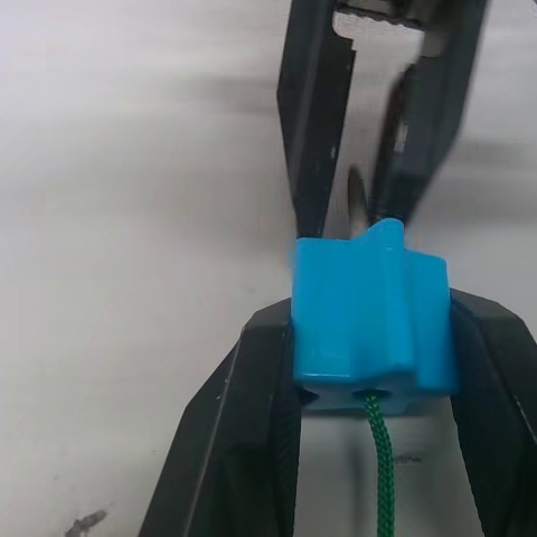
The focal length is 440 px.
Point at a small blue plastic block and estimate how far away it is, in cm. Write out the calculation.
Location: (370, 318)
Edges: (363, 232), (376, 392)
Span in pixels = √((376 - 363)² + (392 - 232)²) = 161 px
Real span ≈ 3.1 cm
Depth = focal length × real span / span in pixels = 440 × 3.1 / 161 = 8.5 cm
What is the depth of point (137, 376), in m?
0.094
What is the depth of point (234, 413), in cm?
6.1
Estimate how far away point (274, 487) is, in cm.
6.1
